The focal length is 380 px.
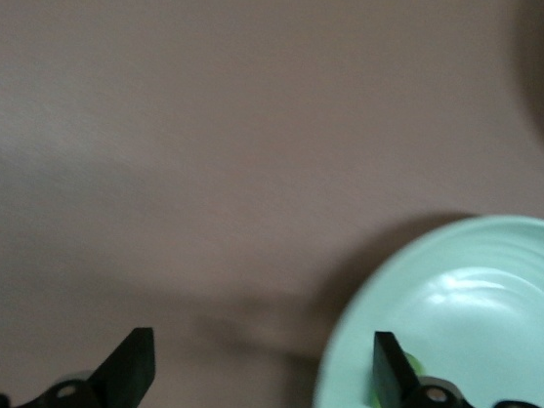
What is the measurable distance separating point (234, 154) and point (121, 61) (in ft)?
0.25

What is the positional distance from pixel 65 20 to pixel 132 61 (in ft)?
0.13

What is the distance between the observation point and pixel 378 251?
214 millimetres

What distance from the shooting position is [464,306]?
0.700 feet

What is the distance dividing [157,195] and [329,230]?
95 millimetres

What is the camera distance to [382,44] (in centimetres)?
21.9

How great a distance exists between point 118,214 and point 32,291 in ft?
0.18

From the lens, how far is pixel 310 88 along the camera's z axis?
0.21 m

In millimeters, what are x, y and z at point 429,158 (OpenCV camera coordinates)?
(93, -27, 220)

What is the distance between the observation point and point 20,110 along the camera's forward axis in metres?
0.20

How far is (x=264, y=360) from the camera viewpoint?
0.670 ft

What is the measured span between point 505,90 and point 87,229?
0.26 metres

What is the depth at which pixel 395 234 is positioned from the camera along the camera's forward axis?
0.21 meters

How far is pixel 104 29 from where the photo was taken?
20.3 cm

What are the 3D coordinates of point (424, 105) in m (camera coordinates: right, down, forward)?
(0.091, -0.058, 0.221)

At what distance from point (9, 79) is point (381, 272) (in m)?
0.22

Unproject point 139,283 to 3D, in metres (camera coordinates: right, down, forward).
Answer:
(-0.069, 0.041, 0.199)

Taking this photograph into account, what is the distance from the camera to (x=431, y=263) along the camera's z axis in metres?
0.21
